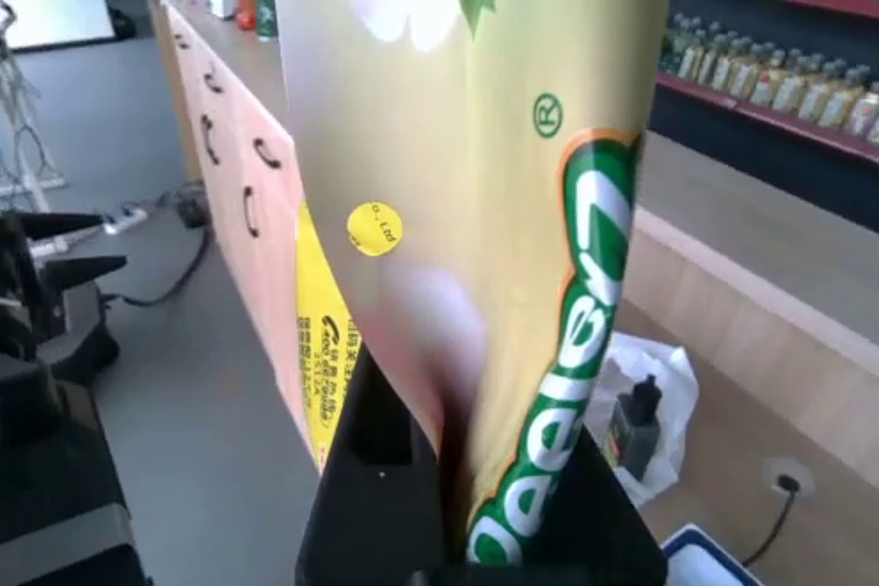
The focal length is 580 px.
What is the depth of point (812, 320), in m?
0.562
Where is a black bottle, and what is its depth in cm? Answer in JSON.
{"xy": [633, 427], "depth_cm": 62.7}
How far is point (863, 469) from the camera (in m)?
0.646
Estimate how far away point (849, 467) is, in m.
0.680
